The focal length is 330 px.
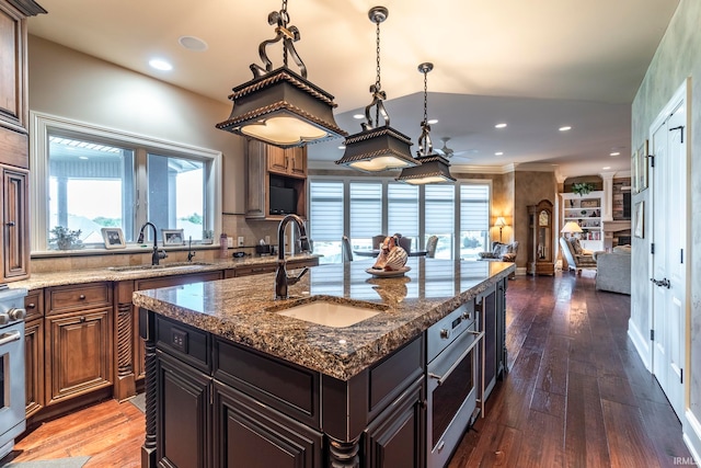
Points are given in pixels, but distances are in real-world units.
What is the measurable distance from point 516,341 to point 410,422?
9.76 feet

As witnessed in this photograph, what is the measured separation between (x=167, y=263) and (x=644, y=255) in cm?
469

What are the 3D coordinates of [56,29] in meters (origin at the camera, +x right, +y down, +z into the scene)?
(-2.22, -1.55, 2.49)

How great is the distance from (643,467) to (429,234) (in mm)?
6996

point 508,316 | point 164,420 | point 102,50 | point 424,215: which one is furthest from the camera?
point 424,215

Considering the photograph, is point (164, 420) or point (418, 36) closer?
point (164, 420)

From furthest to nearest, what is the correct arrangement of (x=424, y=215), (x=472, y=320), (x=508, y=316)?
1. (x=424, y=215)
2. (x=508, y=316)
3. (x=472, y=320)

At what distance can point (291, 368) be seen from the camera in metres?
1.01

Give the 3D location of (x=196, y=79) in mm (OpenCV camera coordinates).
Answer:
(-1536, -1541, 3295)

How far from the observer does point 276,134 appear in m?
1.94

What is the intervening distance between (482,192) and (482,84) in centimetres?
587

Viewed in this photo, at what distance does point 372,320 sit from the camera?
117 cm

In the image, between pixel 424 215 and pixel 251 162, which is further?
pixel 424 215

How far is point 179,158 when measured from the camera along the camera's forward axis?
3.58 meters

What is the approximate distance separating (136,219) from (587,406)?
4071 mm

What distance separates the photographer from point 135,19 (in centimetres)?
239

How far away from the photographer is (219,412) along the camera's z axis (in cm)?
125

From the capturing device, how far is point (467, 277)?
83.2 inches

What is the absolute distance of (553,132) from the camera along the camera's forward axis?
219 inches

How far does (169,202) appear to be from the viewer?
11.5 feet

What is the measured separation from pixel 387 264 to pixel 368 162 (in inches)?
33.5

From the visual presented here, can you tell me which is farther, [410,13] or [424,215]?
[424,215]

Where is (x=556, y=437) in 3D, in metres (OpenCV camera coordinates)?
(1.25, 1.23, 2.00)
